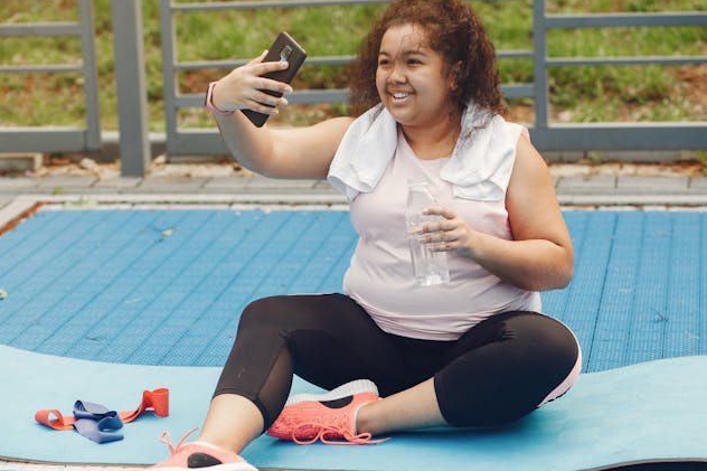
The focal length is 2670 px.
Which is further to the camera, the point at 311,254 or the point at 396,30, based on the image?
the point at 311,254

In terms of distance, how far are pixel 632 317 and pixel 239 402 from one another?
325cm

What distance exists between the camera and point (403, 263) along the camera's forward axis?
25.1ft

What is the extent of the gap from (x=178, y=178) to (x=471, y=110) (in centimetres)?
776

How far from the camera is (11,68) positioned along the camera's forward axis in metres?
16.0

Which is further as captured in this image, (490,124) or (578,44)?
(578,44)

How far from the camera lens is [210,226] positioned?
13118 mm

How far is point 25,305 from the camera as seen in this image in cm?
1082

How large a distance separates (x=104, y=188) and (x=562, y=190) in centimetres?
266

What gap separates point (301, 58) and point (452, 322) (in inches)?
36.3

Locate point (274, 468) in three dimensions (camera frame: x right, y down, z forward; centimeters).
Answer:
(-22, 64, 738)

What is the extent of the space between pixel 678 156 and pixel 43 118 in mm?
5410

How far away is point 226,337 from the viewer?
9.95 metres

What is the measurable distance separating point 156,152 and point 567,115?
290 centimetres

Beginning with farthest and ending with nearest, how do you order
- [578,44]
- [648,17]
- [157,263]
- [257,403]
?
[578,44], [648,17], [157,263], [257,403]

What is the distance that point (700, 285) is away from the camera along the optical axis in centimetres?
1078

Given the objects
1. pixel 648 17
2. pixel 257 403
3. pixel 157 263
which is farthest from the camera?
pixel 648 17

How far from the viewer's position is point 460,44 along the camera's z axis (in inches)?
300

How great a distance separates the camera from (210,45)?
63.5 ft

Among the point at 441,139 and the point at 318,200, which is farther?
the point at 318,200

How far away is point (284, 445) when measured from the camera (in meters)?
7.67

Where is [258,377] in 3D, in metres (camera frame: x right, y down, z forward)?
(-0.26, 0.39, 7.32)

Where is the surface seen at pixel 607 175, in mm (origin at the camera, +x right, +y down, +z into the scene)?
(1425, -338, 14950)
